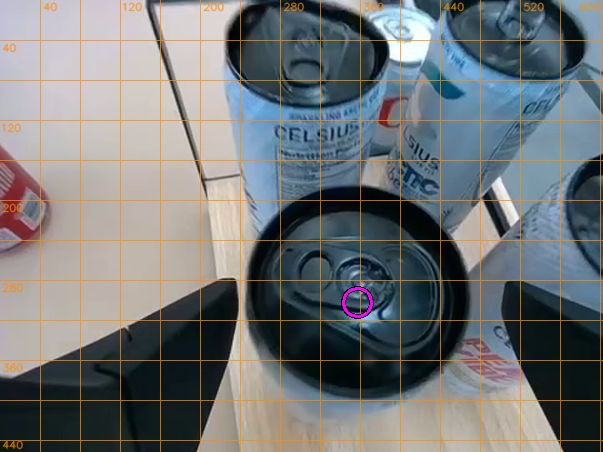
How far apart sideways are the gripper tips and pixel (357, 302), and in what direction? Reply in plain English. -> Around 0.5 cm left.
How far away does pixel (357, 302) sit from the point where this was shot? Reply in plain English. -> It's roughly 9.7 cm from the lens.
